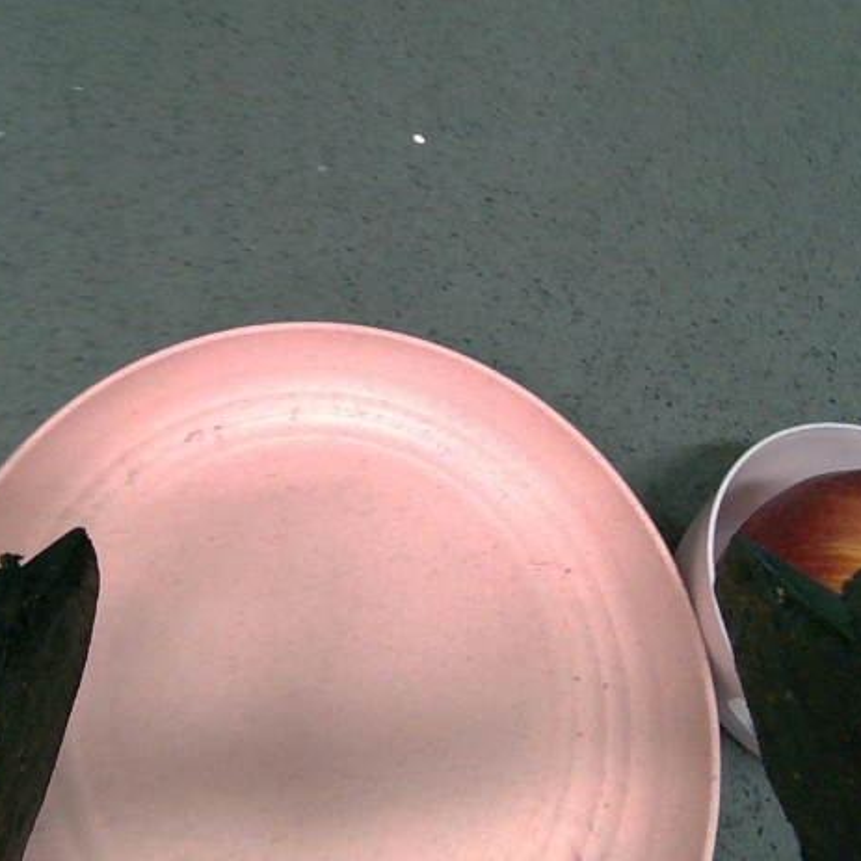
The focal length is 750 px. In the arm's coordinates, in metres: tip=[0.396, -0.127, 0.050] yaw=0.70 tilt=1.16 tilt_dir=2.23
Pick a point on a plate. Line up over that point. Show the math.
Plate: at (397, 629)
Going straight down, the gripper lands at: (310, 775)
Gap right in the image ≈ 0.026 m
Gap up in the image ≈ 0.043 m
Image right, in the arm's axes = (cos(yaw), sin(yaw)) = (cos(0.70), sin(0.70)) = (0.765, 0.644)
Image up, in the arm's axes = (-sin(yaw), cos(yaw)) = (-0.644, 0.765)
Move = gap right × image right + gap up × image up = 0.026 × (0.765, 0.644) + 0.043 × (-0.644, 0.765) = (-0.008, 0.050) m
New position = tip + move = (0.396, -0.127) + (-0.008, 0.050) = (0.388, -0.077) m
Length of the move = √((-0.008)² + 0.050²) = 0.051 m
Lined up already (within 0.02 m)? 0.051 ≥ 0.02, so no
